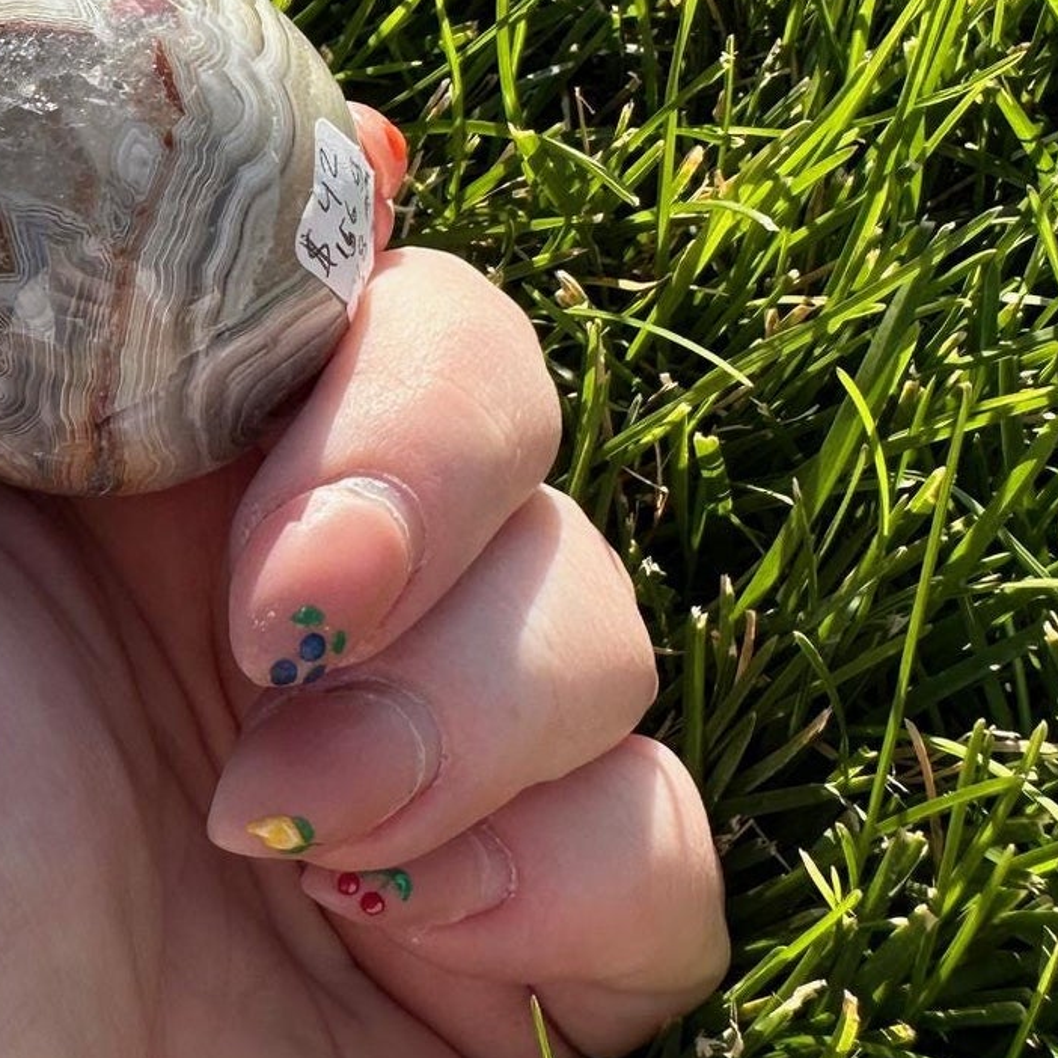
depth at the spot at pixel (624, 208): 30.5 cm
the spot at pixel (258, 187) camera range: 25.6 cm
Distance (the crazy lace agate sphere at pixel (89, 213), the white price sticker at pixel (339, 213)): 2.3 cm
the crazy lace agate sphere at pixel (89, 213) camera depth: 25.2 cm
